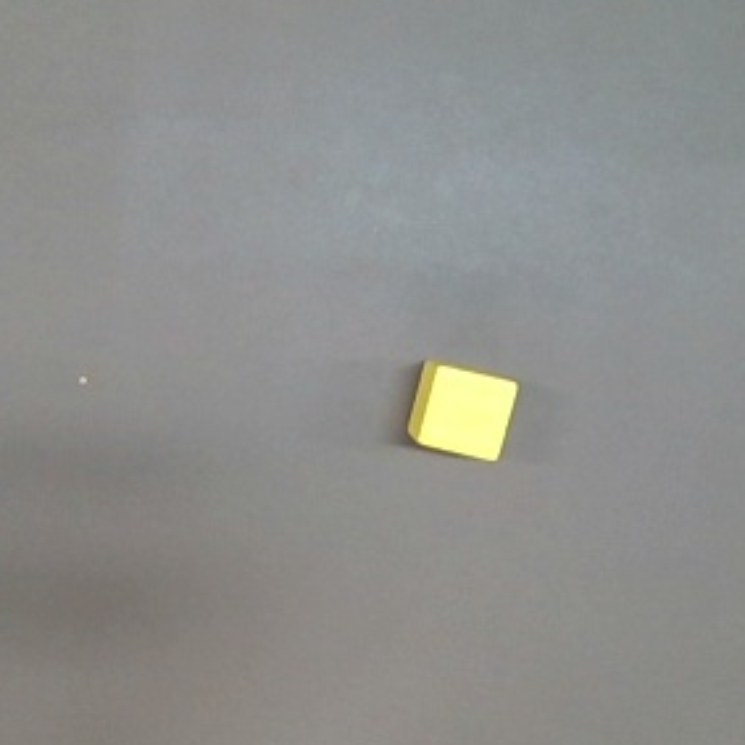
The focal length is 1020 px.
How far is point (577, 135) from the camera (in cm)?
62.2
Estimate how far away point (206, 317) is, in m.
0.65
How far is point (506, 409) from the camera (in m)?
0.61
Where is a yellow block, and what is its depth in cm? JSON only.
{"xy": [464, 406], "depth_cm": 61.3}
